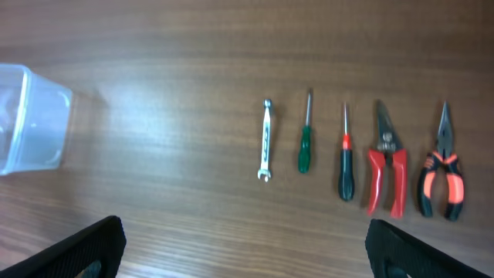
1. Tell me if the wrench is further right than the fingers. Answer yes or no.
yes
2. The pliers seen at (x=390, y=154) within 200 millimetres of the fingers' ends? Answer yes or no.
no
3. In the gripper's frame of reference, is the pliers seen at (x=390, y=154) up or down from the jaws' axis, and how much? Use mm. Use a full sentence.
In gripper coordinates, the vertical correction needed to align with the pliers seen at (x=390, y=154) is 101 millimetres down.
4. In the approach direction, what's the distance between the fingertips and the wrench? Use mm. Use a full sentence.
Along where the gripper points, the separation between its tips and the wrench is 271 millimetres.
